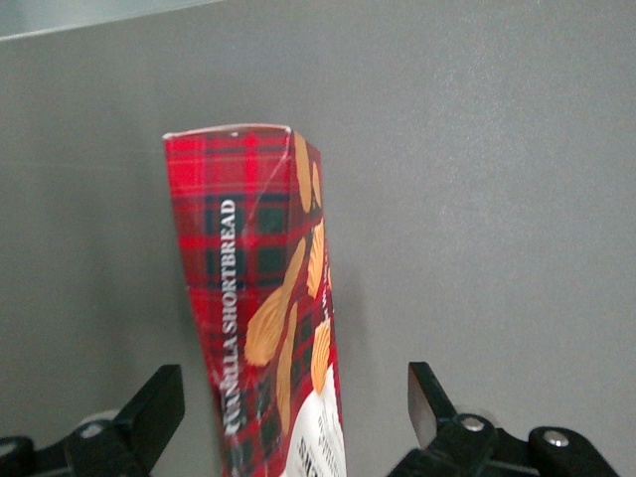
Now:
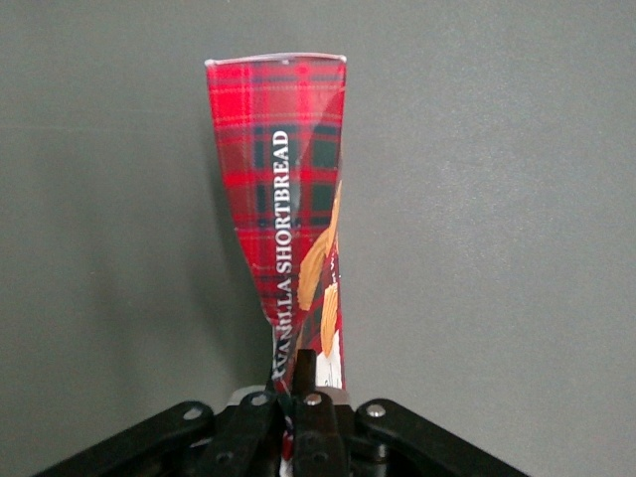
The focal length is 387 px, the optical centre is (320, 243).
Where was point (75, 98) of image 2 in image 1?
[81, 138]
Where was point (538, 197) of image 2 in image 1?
[532, 241]
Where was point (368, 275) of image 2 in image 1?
[365, 314]
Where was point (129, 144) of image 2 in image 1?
[134, 183]
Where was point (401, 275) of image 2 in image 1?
[398, 315]
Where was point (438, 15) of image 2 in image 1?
[437, 65]
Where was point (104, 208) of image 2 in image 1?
[108, 244]
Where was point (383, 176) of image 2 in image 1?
[381, 219]
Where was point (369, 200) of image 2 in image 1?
[367, 241]
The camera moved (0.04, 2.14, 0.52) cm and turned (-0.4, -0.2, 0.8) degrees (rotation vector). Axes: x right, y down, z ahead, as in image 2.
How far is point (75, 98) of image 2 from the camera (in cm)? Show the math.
In image 1: (81, 138)
Lens distortion: small
With the camera's turn undone = (81, 138) rotated by (0.4, 0.2, -0.8) degrees = (81, 139)
Parallax in y = 139 - 98 = 41 px
Pixels from centre = 139 - 243 = -104 px
Depth = (focal length * move down - pixels from centre * move ahead) / parallax = (387 * 2.14 - (-104) * 0.52) / 41 = (828.18 - (-54.08)) / 41 = 882.26 / 41 = 21.5 cm
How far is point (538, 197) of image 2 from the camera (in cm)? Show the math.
In image 1: (532, 241)
Lens distortion: small
With the camera's turn undone = (532, 241) rotated by (0.4, 0.2, -0.8) degrees = (534, 235)
Parallax in y = 235 - 197 = 38 px
Pixels from centre = 235 - 243 = -8 px
Depth = (focal length * move down - pixels from centre * move ahead) / parallax = (387 * 2.14 - (-8) * 0.52) / 38 = (828.18 - (-4.16)) / 38 = 832.34 / 38 = 21.9 cm
